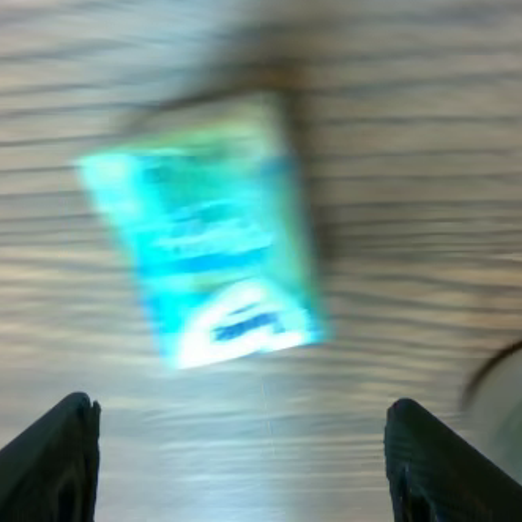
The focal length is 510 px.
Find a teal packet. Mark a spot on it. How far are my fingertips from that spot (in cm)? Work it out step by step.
Where the fingertips would meet: at (254, 423), depth ≈ 9.5 cm
Teal packet: at (191, 190), depth ≈ 13.5 cm
Ahead = object depth - fingertip depth = 13.5 - 9.5 = 4.0 cm
Right of the fingertips ≈ -1.7 cm
Down from the fingertips ≈ -4.7 cm
Distance = sqrt(ahead^2 + right^2 + down^2) = sqrt(4.0^2 + (-1.7)^2 + (-4.7)^2) = 6.4 cm
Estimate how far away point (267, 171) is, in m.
0.136
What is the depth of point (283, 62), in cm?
14.4
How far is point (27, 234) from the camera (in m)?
0.172
